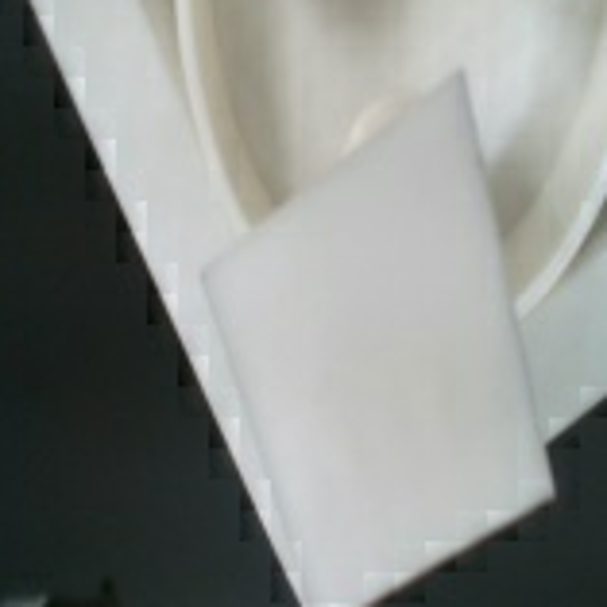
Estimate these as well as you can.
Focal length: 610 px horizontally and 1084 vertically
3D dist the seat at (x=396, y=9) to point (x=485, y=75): 2.4cm
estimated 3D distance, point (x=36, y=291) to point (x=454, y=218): 14.7cm
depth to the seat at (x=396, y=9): 15.0cm
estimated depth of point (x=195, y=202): 14.2cm
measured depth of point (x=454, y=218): 7.2cm
